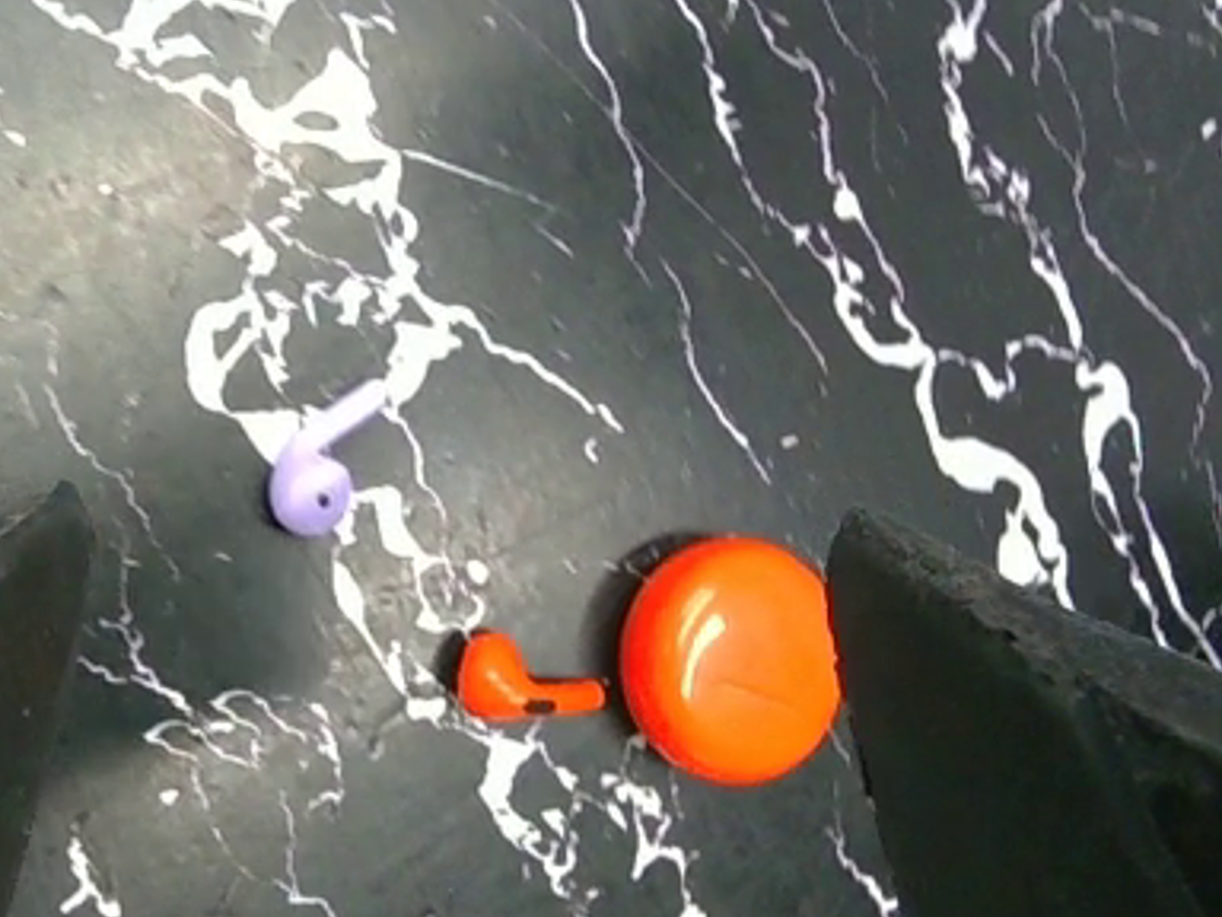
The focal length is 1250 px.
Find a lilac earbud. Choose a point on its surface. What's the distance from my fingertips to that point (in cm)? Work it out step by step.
Where the fingertips would meet: at (452, 521), depth ~ 14.9 cm
Lilac earbud: at (310, 482), depth ~ 22.9 cm
Ahead = object depth - fingertip depth = 22.9 - 14.9 = 8.0 cm
Right of the fingertips ~ -2.7 cm
Down from the fingertips ~ 0.3 cm
Total distance = sqrt(ahead**2 + right**2 + down**2) = sqrt(8.0**2 + (-2.7)**2 + 0.3**2) = 8.4 cm
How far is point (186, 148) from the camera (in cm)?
23.5
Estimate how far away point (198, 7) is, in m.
0.237
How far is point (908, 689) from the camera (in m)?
0.119
